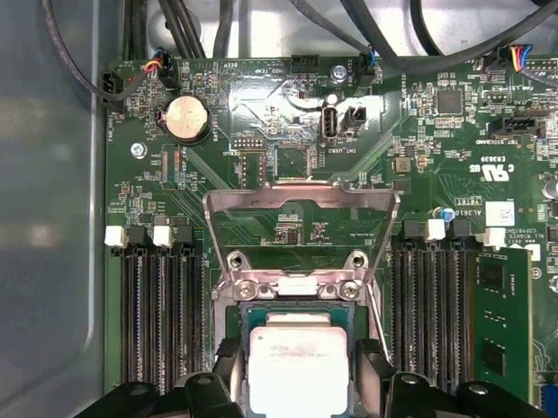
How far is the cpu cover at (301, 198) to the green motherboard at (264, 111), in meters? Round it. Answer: 0.04
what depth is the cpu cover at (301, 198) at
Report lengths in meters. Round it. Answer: 0.17
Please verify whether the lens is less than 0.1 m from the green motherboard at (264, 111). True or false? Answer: False.
